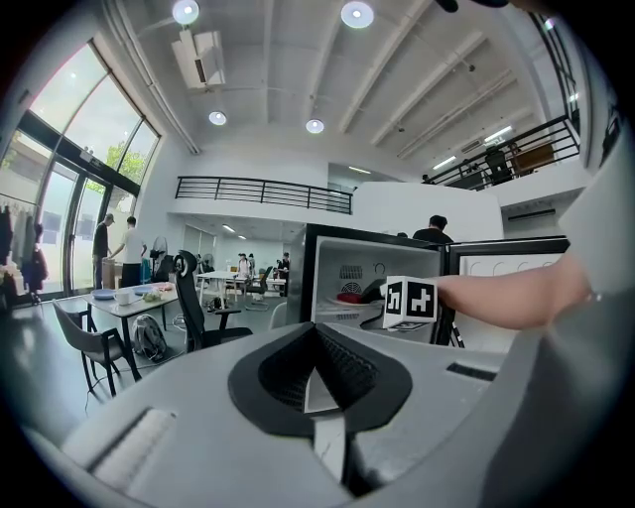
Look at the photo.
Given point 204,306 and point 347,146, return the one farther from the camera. point 347,146
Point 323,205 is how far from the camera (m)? 4.86
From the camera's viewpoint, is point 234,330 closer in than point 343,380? no
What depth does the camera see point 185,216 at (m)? 3.85
